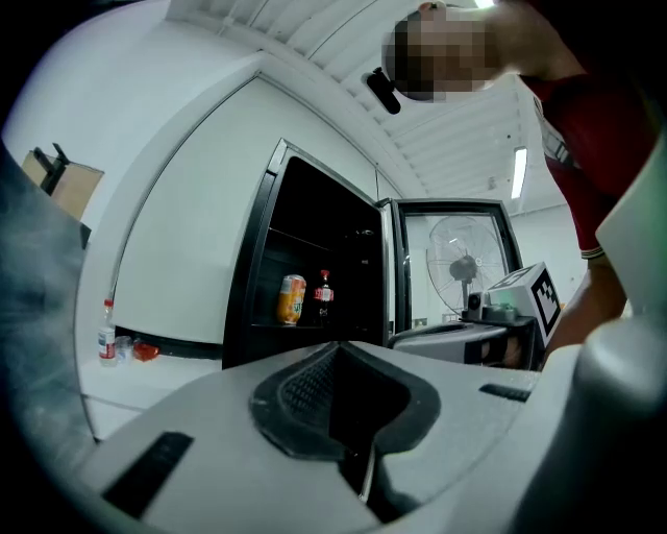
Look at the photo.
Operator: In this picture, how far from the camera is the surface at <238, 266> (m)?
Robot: 0.20
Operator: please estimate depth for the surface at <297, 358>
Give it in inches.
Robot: 3
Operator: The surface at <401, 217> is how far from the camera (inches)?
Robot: 17
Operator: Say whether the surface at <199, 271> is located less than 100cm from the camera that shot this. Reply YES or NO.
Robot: YES
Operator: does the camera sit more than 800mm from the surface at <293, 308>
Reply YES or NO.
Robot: NO
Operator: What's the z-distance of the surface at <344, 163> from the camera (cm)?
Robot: 144
